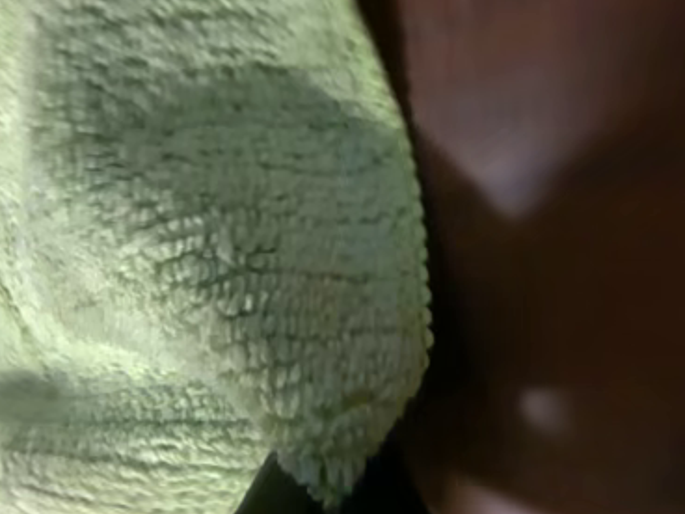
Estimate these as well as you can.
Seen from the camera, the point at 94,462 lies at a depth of 126 mm.
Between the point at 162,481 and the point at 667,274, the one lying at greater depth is the point at 162,481.
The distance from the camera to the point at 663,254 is 64 mm.
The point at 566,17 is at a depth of 61 mm.
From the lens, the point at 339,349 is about 84 mm away.
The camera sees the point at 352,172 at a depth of 83 mm.
